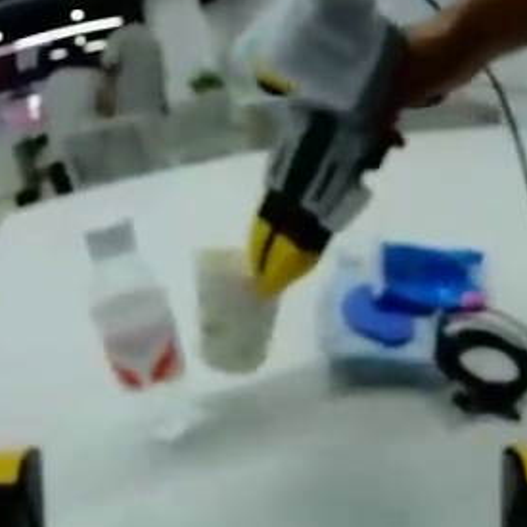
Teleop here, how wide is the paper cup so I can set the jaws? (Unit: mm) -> 55 millimetres
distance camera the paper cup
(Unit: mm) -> 284 millimetres
